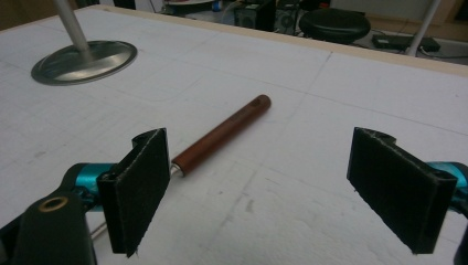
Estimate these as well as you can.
* **line length the black stool at pixel (332, 24) to the handle at pixel (216, 138) (cm):** 103
